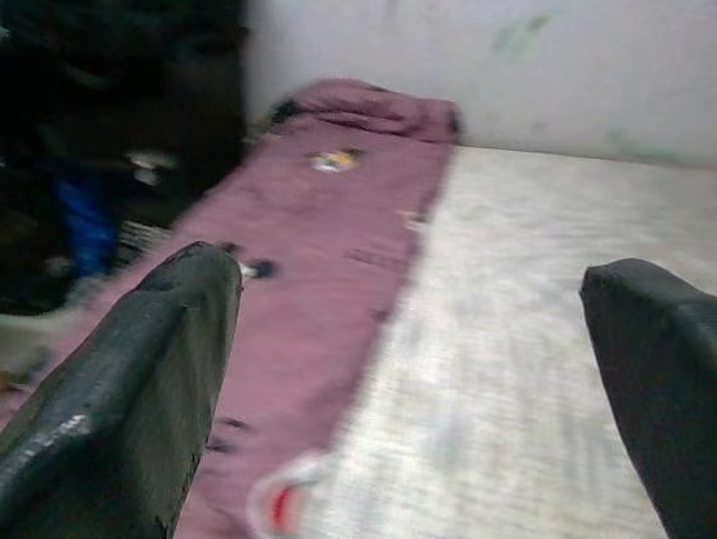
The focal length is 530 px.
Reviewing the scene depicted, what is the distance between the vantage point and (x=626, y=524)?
18.98 inches

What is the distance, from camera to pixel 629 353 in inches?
3.41

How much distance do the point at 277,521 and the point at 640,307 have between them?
444 mm

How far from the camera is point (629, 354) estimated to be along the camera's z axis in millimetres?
87

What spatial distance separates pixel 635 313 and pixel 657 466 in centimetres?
2.3

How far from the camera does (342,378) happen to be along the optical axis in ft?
1.989

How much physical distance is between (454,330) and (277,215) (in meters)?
0.399

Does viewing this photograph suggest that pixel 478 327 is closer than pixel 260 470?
No

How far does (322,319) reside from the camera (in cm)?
70.2

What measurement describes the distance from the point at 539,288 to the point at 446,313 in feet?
0.543

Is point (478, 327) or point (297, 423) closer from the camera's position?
point (297, 423)

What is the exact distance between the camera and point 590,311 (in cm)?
10.3

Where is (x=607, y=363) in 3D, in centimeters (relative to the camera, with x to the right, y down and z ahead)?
(4.5, 1.7, 9.6)

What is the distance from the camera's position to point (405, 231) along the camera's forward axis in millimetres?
893

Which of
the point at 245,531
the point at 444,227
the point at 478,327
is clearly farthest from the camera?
the point at 444,227

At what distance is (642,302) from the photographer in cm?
8.1

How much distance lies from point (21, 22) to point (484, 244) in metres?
0.976

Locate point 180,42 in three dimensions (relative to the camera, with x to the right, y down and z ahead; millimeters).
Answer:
(-346, -441, 1019)

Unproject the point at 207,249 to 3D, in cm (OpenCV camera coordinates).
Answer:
(-2.6, -0.4, 9.3)

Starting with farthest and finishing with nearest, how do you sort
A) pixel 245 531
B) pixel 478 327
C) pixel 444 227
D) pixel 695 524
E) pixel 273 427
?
pixel 444 227
pixel 478 327
pixel 273 427
pixel 245 531
pixel 695 524

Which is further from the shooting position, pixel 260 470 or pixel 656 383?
pixel 260 470

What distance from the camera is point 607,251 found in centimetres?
89.8

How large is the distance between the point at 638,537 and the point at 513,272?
0.435 meters
